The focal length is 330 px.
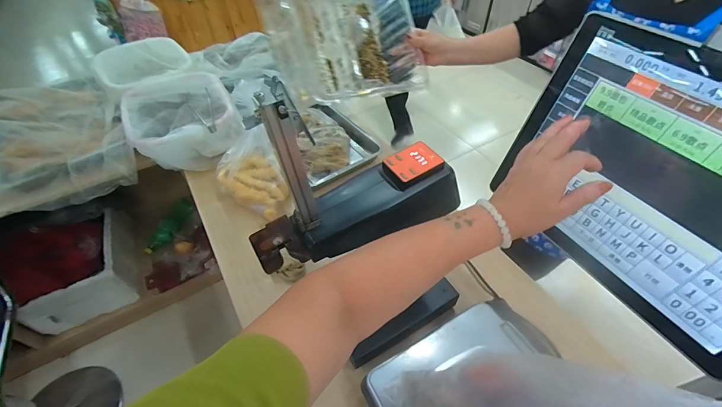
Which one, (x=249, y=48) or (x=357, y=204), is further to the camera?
(x=249, y=48)

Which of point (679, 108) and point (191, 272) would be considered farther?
point (191, 272)

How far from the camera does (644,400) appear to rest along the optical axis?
268 millimetres

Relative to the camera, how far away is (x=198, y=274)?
1530mm

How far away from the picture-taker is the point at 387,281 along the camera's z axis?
0.332m

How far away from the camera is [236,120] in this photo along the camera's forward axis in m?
1.038

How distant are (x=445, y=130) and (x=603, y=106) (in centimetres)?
206.7

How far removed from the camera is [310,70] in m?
0.769

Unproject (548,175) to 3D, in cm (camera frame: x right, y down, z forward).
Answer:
(19.8, -3.0, 35.0)

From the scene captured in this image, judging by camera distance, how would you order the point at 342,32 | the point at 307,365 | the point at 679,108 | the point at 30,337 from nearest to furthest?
1. the point at 307,365
2. the point at 679,108
3. the point at 342,32
4. the point at 30,337

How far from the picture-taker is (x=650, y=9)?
0.658 meters

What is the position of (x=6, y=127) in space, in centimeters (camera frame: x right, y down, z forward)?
(-111.9, -24.1, 104.7)

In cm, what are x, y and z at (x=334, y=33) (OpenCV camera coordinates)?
(-6.6, -42.4, 82.6)

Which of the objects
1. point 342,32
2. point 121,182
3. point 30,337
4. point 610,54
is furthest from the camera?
point 30,337

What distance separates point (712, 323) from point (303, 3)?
0.890 meters

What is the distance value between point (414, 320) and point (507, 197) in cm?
36.3

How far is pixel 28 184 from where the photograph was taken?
938mm

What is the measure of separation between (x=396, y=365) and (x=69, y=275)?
138.3 cm

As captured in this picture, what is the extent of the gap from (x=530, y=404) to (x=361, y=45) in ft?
2.719

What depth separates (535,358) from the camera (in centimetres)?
36.6

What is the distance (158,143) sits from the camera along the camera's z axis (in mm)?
919

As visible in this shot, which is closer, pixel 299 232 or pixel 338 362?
pixel 338 362

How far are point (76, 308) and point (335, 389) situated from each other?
1.306 m
